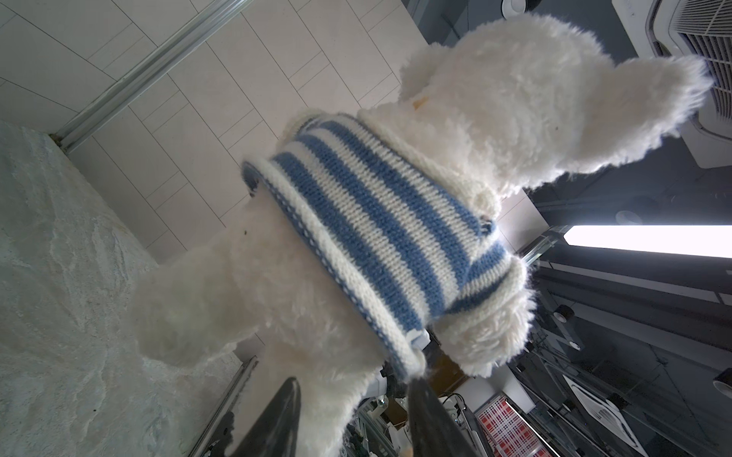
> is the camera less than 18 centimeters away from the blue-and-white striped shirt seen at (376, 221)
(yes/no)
Yes.
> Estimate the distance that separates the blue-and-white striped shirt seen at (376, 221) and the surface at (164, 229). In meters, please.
0.81 meters.
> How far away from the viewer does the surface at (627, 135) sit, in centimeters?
11 centimeters.
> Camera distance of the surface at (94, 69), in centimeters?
59 centimeters.
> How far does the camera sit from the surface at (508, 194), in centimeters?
13 centimeters.
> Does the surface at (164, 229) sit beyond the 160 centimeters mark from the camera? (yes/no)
No.
